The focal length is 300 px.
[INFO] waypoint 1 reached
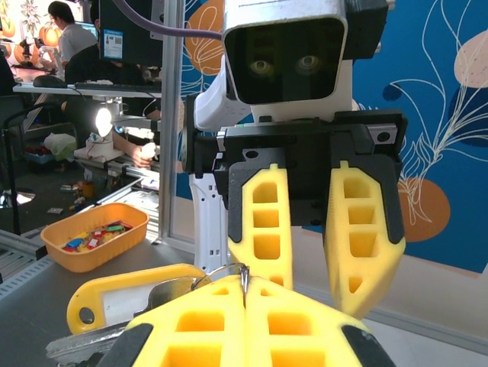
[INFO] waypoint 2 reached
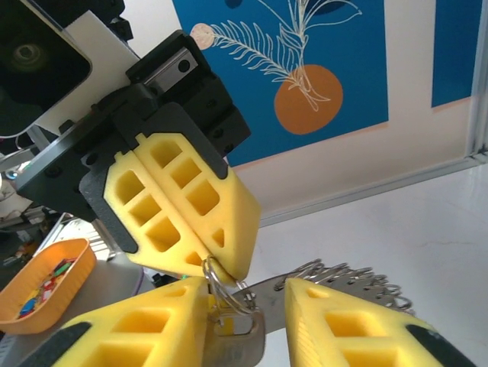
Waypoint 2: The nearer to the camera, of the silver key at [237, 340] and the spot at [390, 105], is the silver key at [237, 340].
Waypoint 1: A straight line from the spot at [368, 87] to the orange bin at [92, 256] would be 0.708 meters long.
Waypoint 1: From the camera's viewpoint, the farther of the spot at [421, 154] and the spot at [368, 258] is the spot at [421, 154].
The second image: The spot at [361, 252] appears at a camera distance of 0.591 meters.
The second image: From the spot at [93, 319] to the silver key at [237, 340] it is 0.047 meters.
